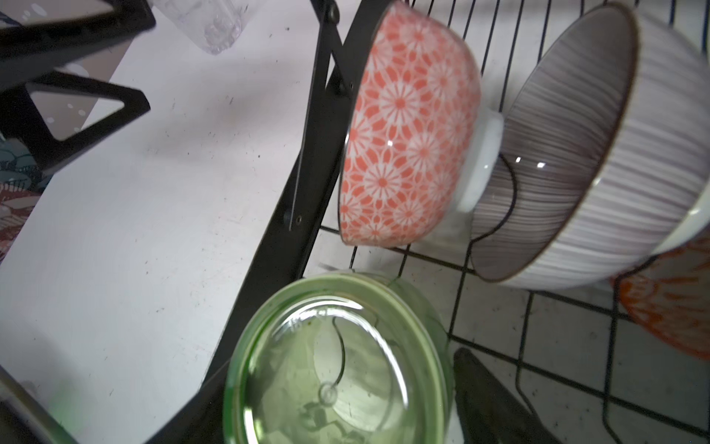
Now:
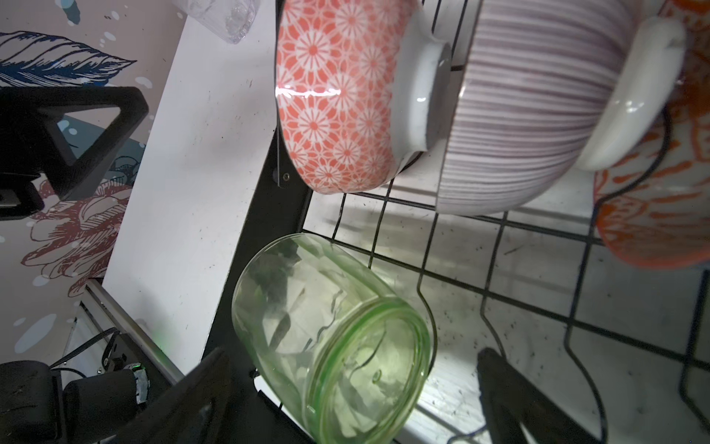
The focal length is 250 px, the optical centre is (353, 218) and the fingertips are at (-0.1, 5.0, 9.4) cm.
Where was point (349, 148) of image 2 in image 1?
[413, 210]
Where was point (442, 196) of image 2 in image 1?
[523, 277]
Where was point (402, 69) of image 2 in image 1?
[474, 136]
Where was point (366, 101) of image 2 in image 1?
[444, 165]
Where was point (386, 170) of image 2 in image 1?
[429, 231]
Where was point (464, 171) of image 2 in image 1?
[561, 260]
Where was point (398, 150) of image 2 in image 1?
[448, 212]
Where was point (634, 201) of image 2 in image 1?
[647, 280]
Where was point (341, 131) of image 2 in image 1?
[411, 192]
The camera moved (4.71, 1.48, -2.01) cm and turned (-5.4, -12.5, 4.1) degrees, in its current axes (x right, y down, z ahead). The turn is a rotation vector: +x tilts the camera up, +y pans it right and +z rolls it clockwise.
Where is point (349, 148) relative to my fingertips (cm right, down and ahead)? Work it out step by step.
Match in image 1: (413, 210)
Lens distortion: small
With the camera's turn undone = (413, 210) rotated by (5.4, 12.5, -4.1) degrees = (474, 178)
Parallax in x = 474 - 349 = 125 px
Pixels from centre = 474 - 353 = 121 px
Depth = (focal length * move right - pixels from centre * move ahead) / parallax = (250 * 4.71 - 121 * (-2.01)) / 125 = (1177.5 - (-243.21)) / 125 = 1420.71 / 125 = 11.4 cm
Right of the camera: about -0.2 cm
Down from the camera: about -3.0 cm
From the fingertips = (right, down, depth) - fingertips = (-0.2, -3.0, 11.4) - (-0.1, 5.0, 9.4) = (-0.1, -8.0, 2.0) cm
Between the fingers? no
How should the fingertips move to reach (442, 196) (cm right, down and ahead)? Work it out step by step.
Match in image 1: (523, 277)
Lens distortion: small
With the camera's turn undone = (523, 277) rotated by (5.4, 12.5, -4.1) degrees = (618, 245)
Parallax in x = 618 - 442 = 176 px
Pixels from centre = 618 - 353 = 265 px
Depth = (focal length * move right - pixels from centre * move ahead) / parallax = (250 * 4.71 - 265 * (-2.01)) / 176 = (1177.5 - (-532.65)) / 176 = 1710.15 / 176 = 9.7 cm
Right of the camera = (x - centre x) * depth / focal length = (442 - 353) * 9.7 / 250 = 3.5 cm
Down from the camera = (y - centre y) * depth / focal length = (196 - 218) * 9.7 / 250 = -0.9 cm
From the fingertips = (right, down, depth) - fingertips = (3.5, -0.9, 9.7) - (-0.1, 5.0, 9.4) = (3.6, -5.9, 0.3) cm
Between the fingers? no
